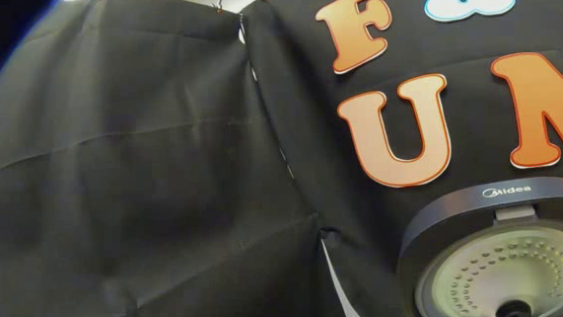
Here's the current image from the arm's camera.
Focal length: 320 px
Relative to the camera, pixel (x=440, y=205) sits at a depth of 0.232 m.
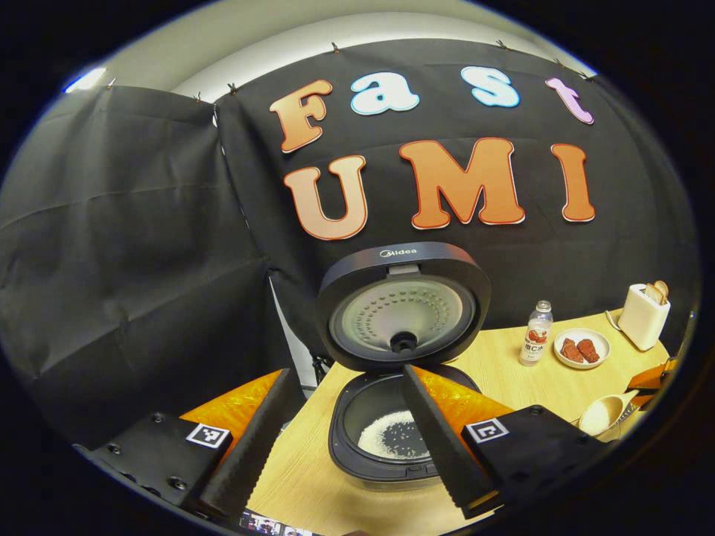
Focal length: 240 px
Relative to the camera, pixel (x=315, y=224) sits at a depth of 0.871 m.
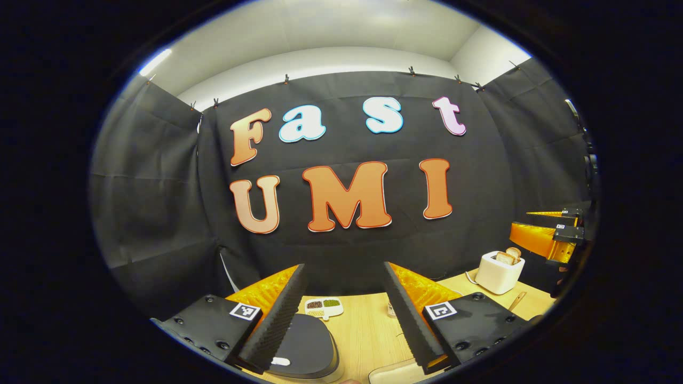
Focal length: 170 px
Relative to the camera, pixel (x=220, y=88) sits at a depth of 0.902 m.
